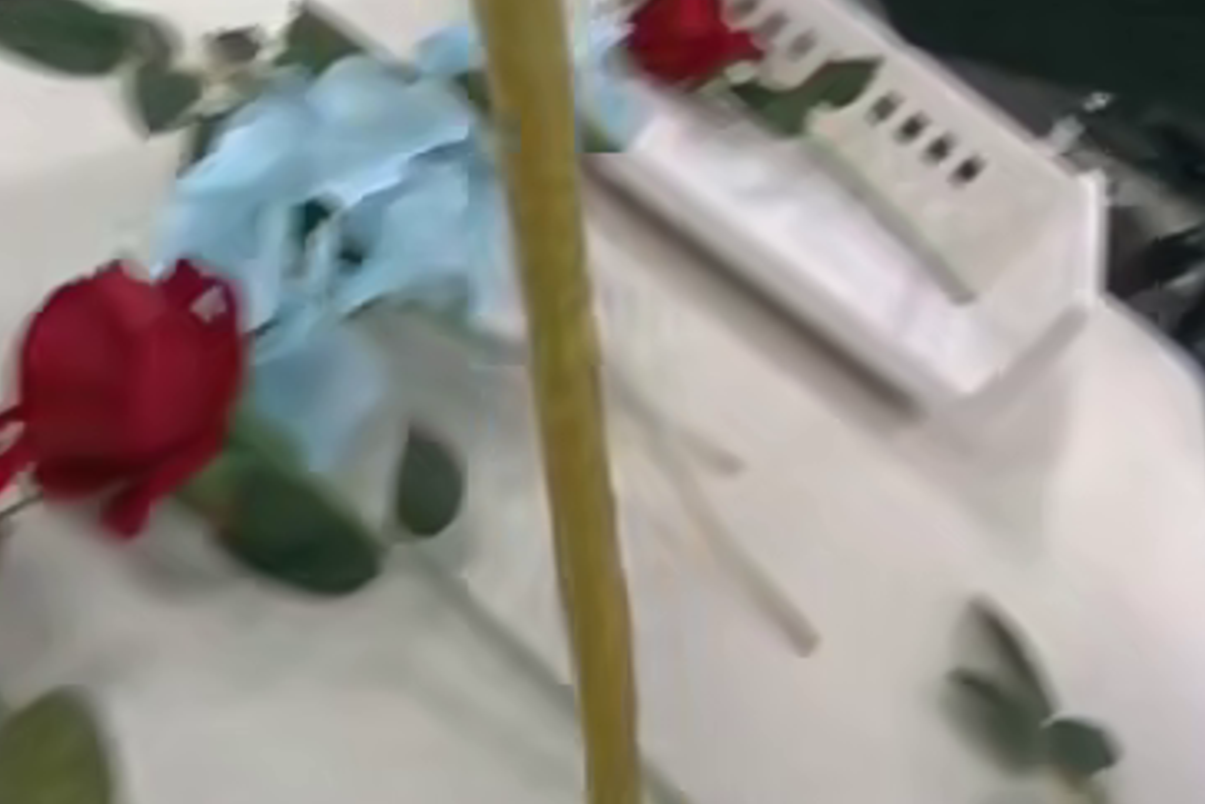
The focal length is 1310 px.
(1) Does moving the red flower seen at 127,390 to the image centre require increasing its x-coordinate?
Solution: Yes
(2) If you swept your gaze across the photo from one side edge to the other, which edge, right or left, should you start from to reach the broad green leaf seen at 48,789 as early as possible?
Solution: Left
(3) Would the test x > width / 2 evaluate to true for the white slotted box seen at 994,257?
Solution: Yes
